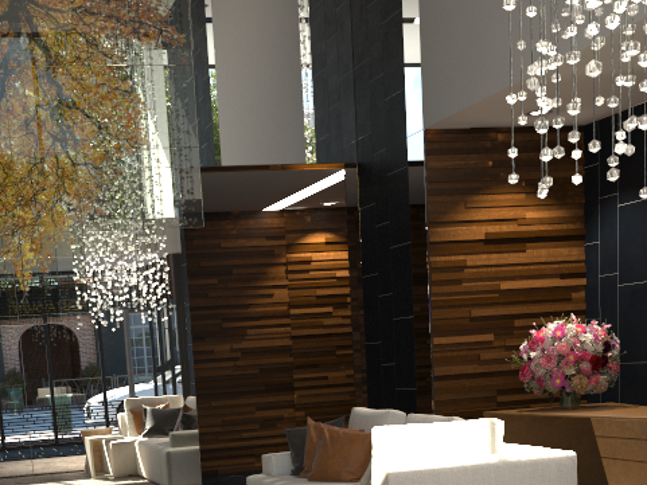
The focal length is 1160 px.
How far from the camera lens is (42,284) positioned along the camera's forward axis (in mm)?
8500

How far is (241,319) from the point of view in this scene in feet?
42.4

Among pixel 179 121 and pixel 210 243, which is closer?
pixel 179 121

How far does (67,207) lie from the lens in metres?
8.62

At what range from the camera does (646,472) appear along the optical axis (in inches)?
279

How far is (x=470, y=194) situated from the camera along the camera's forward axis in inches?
360

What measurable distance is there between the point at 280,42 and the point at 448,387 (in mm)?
3228

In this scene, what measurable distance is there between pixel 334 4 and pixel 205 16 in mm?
1097

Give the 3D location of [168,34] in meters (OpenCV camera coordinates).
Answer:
(-1.12, -1.44, 9.00)

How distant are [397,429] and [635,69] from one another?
117 inches

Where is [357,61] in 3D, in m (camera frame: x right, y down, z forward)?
(0.26, -1.42, 10.35)

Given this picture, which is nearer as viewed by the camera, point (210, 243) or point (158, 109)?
point (158, 109)

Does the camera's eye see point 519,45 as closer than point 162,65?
Yes

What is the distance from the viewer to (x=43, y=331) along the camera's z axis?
9.36m

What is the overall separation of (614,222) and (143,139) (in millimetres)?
3483

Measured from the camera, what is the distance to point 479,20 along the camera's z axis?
8238 mm

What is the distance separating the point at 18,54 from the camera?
8632 millimetres

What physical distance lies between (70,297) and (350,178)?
2.99 metres

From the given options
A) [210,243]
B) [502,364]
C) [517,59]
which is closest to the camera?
[517,59]

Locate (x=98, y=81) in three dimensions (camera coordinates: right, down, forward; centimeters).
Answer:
(-161, -111, 879)

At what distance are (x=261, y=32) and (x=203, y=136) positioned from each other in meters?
0.95

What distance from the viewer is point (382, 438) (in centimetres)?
587

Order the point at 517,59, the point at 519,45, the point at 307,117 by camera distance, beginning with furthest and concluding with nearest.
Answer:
the point at 307,117
the point at 517,59
the point at 519,45
